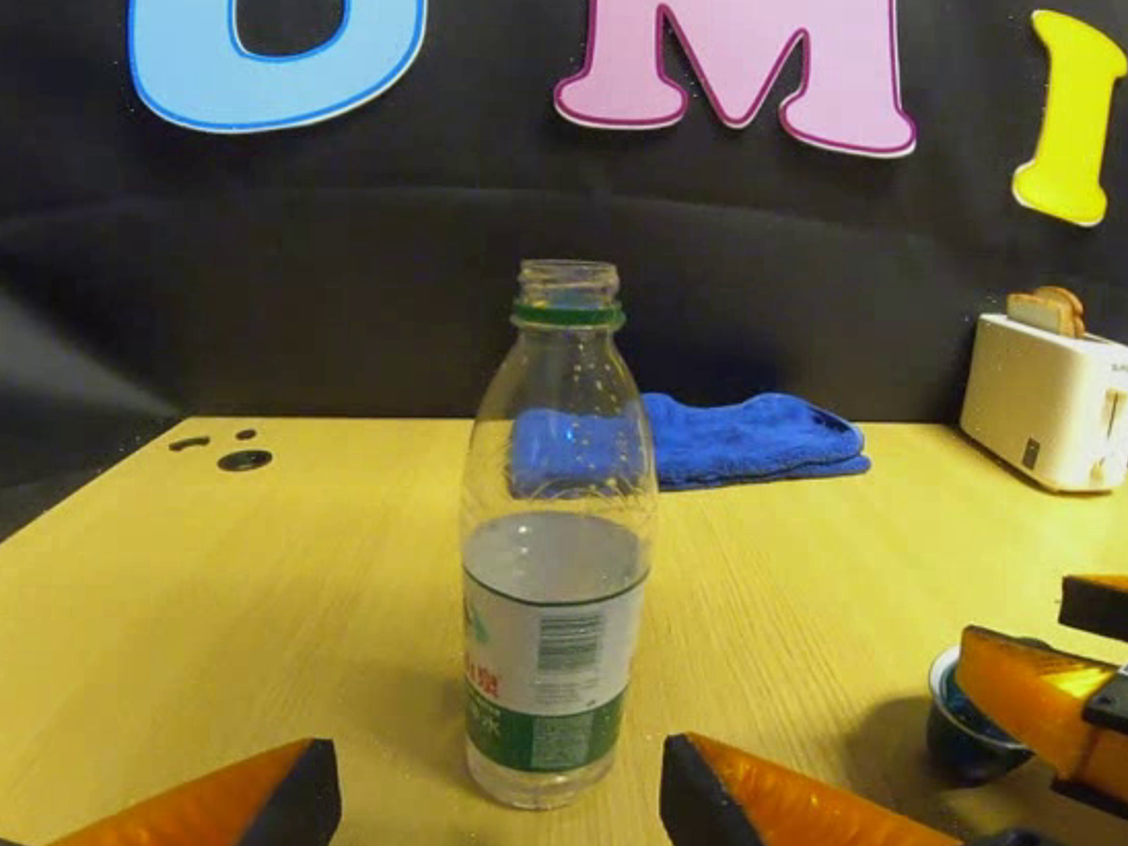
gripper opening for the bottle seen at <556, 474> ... 0.06 m
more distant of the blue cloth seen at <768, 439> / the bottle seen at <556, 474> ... the blue cloth
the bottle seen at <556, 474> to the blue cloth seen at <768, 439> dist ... 0.45 m
